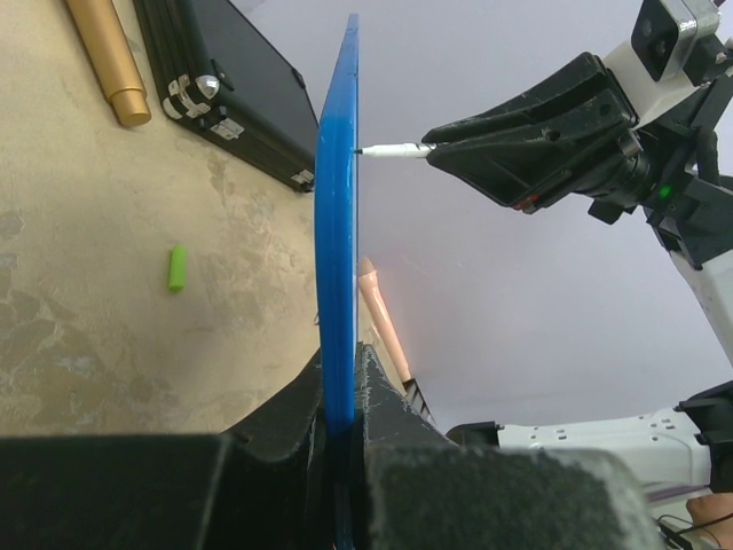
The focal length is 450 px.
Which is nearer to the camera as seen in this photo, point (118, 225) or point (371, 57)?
point (118, 225)

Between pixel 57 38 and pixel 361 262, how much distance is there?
20.74 inches

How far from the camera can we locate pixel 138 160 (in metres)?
0.377

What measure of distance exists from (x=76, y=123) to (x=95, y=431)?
227mm

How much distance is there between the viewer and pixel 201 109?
44.0cm

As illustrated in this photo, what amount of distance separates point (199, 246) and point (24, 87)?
167 millimetres

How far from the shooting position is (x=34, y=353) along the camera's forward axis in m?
0.239

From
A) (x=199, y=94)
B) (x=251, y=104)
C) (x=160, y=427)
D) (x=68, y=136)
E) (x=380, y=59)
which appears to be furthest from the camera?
(x=380, y=59)

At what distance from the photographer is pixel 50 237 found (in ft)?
0.900

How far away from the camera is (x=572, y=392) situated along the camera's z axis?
0.748 metres

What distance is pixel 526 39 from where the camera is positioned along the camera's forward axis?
700 mm

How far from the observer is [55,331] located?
10.00 inches

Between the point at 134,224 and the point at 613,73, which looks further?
the point at 134,224

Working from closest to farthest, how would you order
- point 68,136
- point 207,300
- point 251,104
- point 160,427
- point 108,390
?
point 108,390 → point 160,427 → point 68,136 → point 207,300 → point 251,104

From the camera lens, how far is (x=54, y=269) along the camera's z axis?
0.880 feet

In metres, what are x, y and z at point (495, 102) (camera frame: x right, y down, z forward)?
(0.198, -0.287, 0.723)

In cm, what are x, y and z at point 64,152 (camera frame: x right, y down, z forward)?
(-21.8, -8.8, 31.0)

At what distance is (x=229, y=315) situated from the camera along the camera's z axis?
16.06 inches

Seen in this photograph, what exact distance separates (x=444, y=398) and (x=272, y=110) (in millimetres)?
557

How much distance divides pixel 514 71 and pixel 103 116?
0.601 meters

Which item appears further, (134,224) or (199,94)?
(199,94)

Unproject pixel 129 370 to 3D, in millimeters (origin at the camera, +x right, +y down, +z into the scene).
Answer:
(-159, 60, 288)

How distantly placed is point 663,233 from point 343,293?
1.400 feet
